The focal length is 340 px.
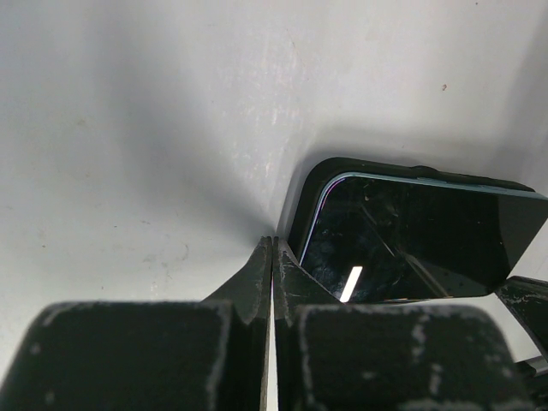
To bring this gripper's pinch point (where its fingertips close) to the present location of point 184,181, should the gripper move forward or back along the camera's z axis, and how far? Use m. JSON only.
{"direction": "back", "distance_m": 0.025}

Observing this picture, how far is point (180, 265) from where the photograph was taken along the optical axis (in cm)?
13.9

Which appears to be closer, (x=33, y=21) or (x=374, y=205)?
(x=33, y=21)

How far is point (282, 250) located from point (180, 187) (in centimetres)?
4.5

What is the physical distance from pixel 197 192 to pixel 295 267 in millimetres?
49

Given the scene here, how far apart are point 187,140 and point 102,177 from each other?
0.104 ft

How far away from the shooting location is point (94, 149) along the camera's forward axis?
110mm

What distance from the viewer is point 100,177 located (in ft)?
0.374

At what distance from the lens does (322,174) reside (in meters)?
0.135

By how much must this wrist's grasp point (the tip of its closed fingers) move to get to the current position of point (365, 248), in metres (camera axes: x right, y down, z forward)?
(0.044, 0.004, 0.005)

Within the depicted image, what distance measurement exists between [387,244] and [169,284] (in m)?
0.101

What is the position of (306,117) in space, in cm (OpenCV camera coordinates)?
(1.2, -3.3, 13.0)

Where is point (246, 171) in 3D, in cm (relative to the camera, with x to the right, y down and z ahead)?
(-1.1, -1.2, 13.1)

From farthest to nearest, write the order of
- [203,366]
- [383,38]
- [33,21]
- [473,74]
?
1. [473,74]
2. [383,38]
3. [33,21]
4. [203,366]

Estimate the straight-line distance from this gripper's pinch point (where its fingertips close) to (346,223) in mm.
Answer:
34

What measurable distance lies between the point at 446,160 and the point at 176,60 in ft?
0.438

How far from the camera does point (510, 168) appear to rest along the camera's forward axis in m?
0.185

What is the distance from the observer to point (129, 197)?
0.394 ft

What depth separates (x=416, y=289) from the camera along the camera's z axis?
183 millimetres

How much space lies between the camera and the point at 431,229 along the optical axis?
0.532 feet

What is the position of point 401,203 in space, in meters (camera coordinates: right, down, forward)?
(0.056, 0.001, 0.148)

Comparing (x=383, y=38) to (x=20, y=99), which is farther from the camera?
(x=383, y=38)

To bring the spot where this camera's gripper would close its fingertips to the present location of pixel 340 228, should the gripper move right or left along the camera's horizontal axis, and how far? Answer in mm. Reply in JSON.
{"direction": "right", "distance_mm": 30}

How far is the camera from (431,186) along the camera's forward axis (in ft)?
0.486

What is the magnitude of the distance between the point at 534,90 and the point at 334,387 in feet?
0.653

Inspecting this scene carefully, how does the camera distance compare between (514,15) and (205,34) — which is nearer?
(205,34)

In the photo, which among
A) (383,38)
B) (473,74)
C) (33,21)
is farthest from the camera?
(473,74)
